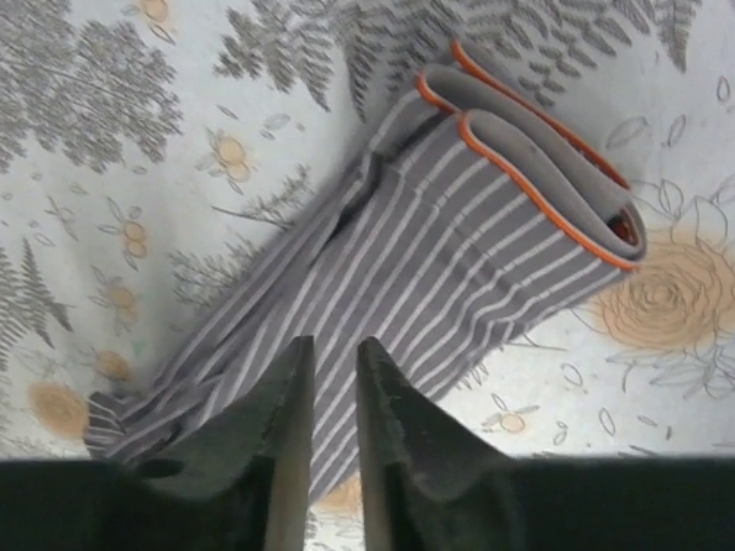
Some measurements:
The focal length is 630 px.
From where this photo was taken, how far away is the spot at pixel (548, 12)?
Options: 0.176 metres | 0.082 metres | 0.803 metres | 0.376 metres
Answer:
0.176 metres
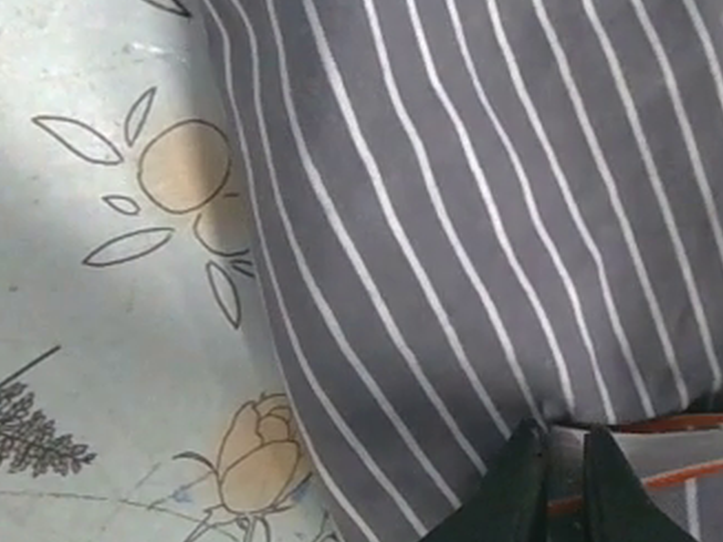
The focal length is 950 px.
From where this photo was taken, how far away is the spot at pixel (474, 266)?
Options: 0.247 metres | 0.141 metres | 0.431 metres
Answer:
0.141 metres
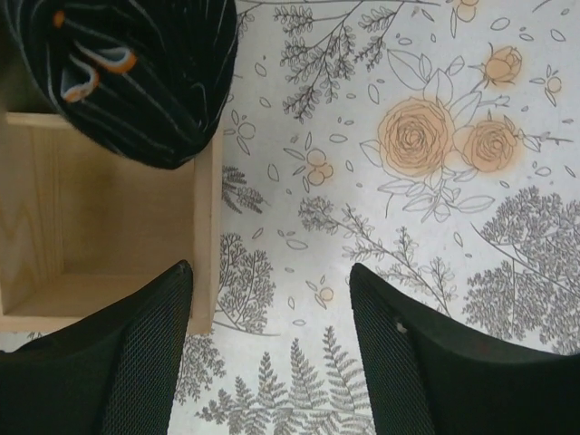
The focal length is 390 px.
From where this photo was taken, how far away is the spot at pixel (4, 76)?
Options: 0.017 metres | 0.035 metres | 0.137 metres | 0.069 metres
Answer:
0.137 metres
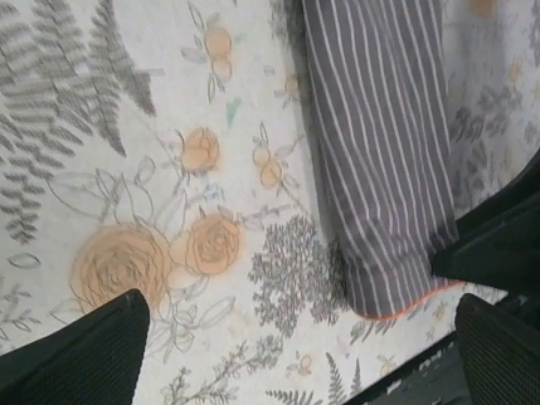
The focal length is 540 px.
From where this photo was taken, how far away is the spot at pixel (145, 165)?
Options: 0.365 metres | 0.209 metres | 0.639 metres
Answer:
0.209 metres
